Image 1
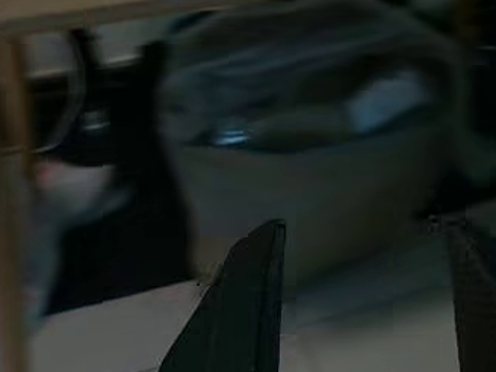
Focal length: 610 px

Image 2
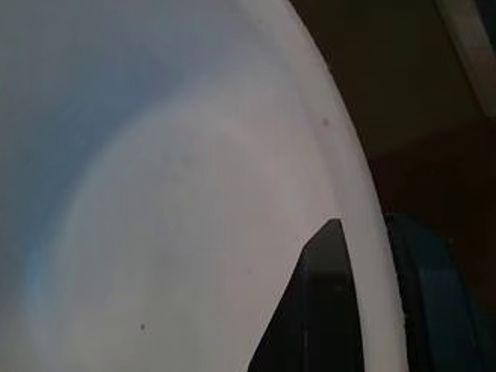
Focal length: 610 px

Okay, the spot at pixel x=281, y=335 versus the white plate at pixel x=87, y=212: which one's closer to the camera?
spot at pixel x=281, y=335
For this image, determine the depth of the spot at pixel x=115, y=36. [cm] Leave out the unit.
12.7
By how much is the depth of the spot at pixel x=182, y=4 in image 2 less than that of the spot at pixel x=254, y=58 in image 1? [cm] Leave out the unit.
92.5
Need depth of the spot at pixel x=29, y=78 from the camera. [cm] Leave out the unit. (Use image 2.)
13.9
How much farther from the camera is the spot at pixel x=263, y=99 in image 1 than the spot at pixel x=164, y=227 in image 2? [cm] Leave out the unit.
85.1
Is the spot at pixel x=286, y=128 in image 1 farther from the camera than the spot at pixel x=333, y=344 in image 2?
yes
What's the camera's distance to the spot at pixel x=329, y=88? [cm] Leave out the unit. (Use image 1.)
96.5
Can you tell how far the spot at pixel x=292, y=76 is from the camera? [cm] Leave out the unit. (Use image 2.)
6.9
